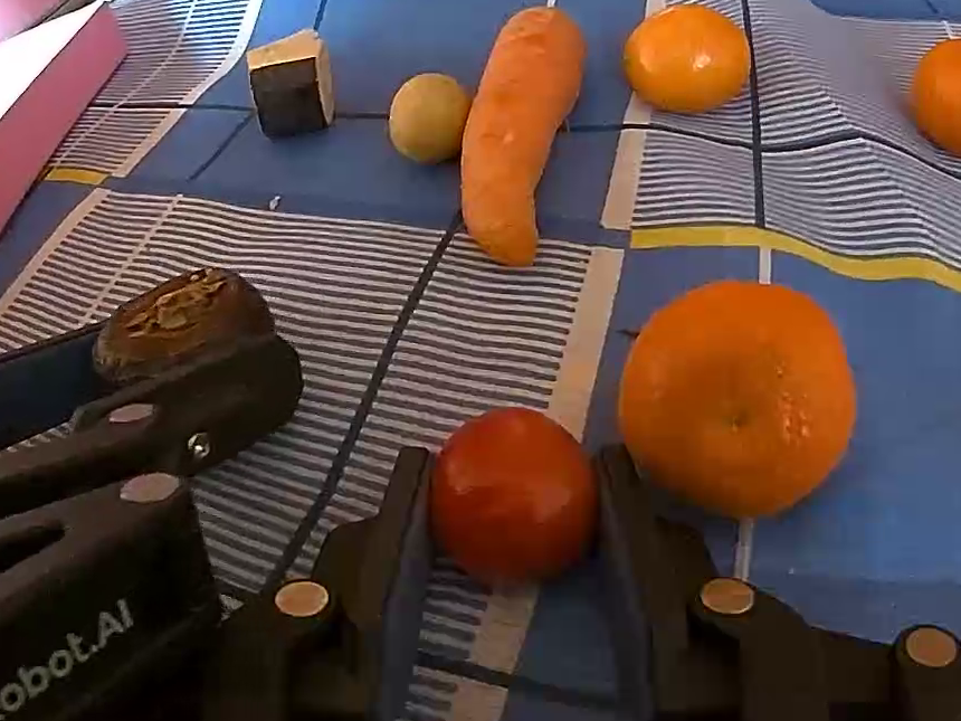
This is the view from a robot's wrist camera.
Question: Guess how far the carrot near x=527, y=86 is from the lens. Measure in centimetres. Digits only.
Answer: 18.7

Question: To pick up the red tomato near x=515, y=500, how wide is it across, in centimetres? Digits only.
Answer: 2.7

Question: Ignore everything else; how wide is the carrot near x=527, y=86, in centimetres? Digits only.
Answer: 2.4

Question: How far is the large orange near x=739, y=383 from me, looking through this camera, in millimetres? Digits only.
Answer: 98

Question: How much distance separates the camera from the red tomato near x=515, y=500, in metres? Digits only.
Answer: 0.102

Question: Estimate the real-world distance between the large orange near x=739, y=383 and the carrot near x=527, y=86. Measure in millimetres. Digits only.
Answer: 116

